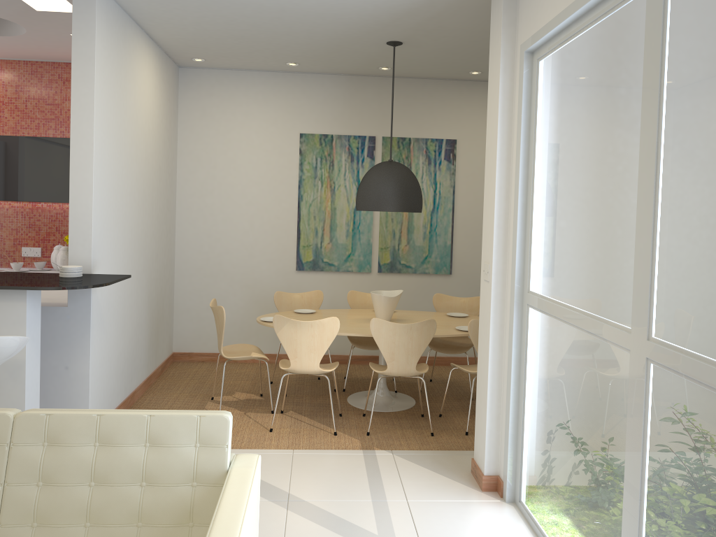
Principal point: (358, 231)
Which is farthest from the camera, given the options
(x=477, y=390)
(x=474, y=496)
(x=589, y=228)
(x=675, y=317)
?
(x=477, y=390)

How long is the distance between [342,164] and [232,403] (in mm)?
2796

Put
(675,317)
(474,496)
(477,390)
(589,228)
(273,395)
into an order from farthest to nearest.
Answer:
1. (273,395)
2. (477,390)
3. (474,496)
4. (589,228)
5. (675,317)

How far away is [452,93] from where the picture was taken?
6858 millimetres

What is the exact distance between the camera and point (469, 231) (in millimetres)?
6927

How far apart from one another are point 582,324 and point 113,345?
11.5ft

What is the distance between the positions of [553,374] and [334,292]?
3.89 m

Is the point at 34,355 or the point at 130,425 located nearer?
the point at 130,425

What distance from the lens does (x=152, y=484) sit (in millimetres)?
2236

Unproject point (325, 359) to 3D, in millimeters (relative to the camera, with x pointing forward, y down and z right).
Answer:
(6862, 1417, -360)

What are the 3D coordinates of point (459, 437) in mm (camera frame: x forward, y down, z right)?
(4737, 1572, 779)

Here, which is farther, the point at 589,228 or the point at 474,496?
the point at 474,496

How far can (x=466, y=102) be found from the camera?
687cm

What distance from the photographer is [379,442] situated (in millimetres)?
4584

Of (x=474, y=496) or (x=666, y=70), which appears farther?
(x=474, y=496)

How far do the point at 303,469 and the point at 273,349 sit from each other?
2.85 meters

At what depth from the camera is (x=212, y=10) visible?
15.5ft

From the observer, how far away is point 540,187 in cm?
344

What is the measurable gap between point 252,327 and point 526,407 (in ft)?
12.7

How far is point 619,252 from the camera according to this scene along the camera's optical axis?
8.25 feet

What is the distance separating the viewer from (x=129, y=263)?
5.10m

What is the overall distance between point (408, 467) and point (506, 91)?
99.1 inches

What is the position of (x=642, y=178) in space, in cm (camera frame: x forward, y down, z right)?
(233, -20, 107)
